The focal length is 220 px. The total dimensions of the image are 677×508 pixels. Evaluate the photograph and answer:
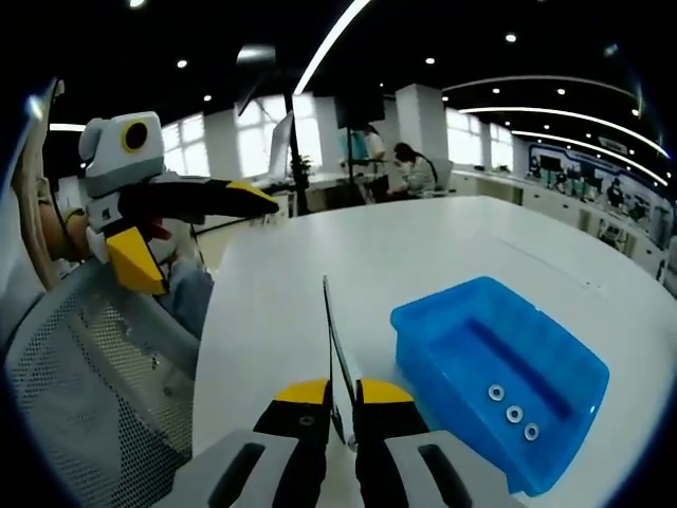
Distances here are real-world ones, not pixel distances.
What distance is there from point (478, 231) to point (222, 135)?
4379mm

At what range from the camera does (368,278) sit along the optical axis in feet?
1.02

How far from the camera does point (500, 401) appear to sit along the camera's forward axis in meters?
0.12

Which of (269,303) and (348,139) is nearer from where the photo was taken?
(269,303)

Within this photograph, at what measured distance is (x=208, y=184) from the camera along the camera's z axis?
147 mm

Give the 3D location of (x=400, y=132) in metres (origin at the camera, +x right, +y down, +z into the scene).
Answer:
(1.123, -2.638, 3.553)

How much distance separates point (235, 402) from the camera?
0.486 feet

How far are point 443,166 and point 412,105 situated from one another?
2.12 meters

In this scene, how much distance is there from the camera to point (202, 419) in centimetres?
12.8

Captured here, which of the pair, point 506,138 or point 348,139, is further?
point 506,138

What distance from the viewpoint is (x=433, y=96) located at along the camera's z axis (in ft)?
9.22

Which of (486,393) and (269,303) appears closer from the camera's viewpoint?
(486,393)

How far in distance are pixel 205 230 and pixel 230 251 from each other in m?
4.14

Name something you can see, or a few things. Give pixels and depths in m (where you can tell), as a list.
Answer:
- mesh chair (96,382)
- blue container (497,365): 0.150 m
- thin metal tweezers (330,329)
- white table (318,255): 0.398 m

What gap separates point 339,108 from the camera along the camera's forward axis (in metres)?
1.61

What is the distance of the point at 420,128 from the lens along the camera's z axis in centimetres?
304.1

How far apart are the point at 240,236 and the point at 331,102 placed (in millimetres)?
4412

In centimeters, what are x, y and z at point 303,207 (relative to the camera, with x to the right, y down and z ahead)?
(-15.7, -25.9, 87.8)
